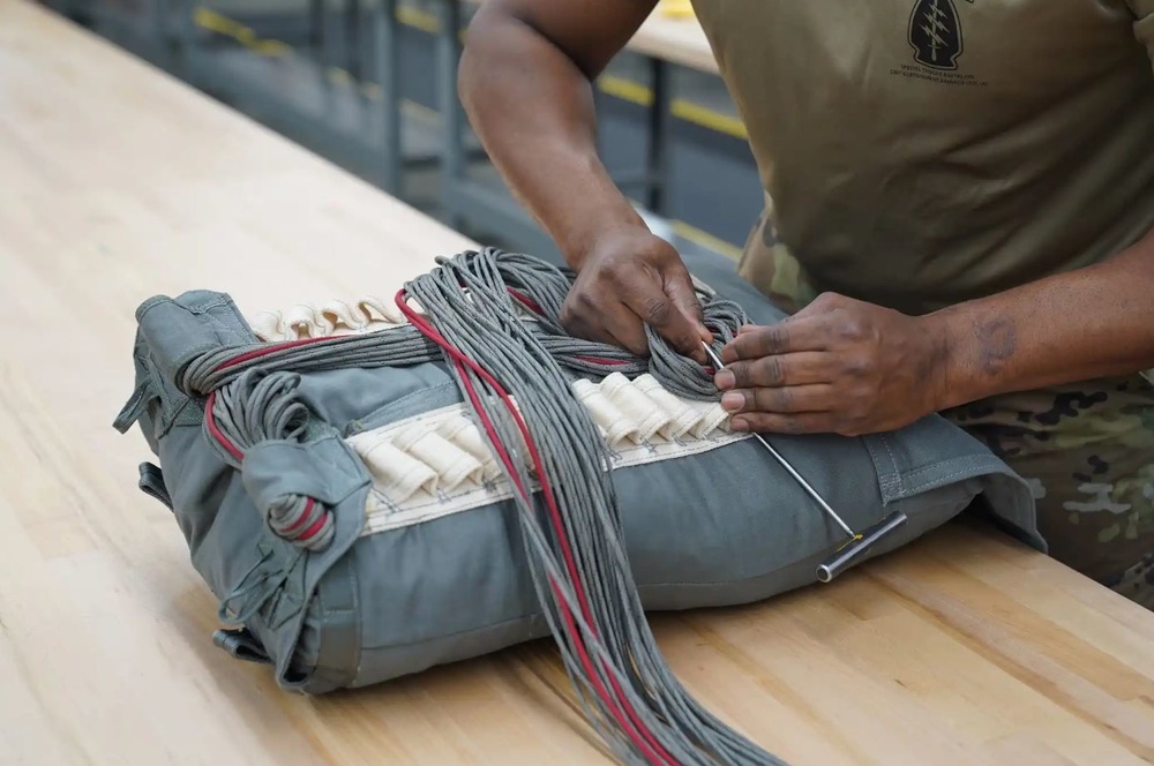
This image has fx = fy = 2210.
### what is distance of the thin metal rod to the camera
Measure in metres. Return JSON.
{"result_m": 1.52}

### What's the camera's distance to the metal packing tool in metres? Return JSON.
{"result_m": 1.53}

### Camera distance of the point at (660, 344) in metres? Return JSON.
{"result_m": 1.58}

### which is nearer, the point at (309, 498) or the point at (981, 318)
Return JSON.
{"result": "point at (309, 498)"}

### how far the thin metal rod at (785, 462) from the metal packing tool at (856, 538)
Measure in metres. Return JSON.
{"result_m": 0.07}

